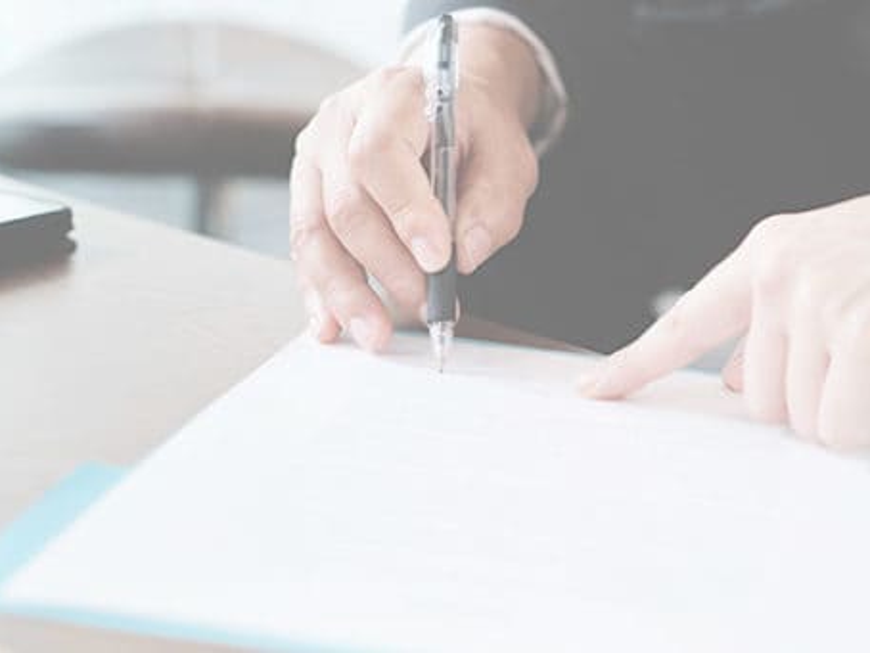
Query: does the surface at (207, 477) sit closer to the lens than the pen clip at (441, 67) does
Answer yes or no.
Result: Yes
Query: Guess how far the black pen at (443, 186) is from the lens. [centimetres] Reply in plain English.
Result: From where the picture was taken, the black pen at (443, 186) is about 74 centimetres away.
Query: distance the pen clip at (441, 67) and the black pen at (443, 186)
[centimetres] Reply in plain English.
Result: The 3D distance between the pen clip at (441, 67) and the black pen at (443, 186) comes to 4 centimetres.
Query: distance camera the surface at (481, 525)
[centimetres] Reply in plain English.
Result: The surface at (481, 525) has a depth from the camera of 61 centimetres.
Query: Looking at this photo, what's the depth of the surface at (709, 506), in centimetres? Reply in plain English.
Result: The distance between the lens and the surface at (709, 506) is 63 centimetres.
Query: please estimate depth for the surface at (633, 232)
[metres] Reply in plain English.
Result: The surface at (633, 232) lies at roughly 1.10 metres from the camera.
